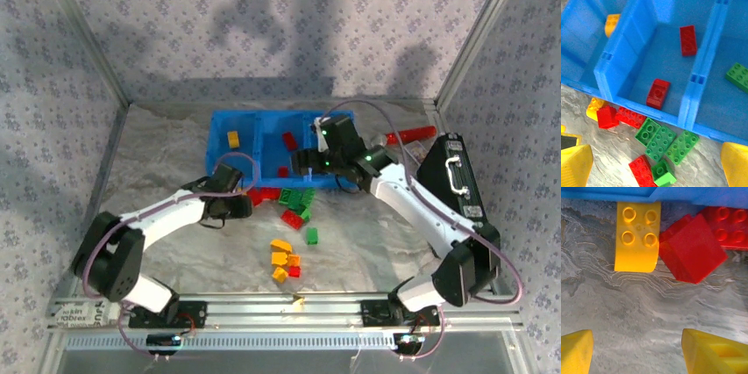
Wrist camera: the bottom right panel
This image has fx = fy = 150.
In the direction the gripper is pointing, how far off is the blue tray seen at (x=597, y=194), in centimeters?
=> 3.9
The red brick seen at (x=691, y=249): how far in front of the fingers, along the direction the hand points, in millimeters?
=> 36
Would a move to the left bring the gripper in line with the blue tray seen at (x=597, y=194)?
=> yep
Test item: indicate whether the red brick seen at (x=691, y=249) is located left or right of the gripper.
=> right
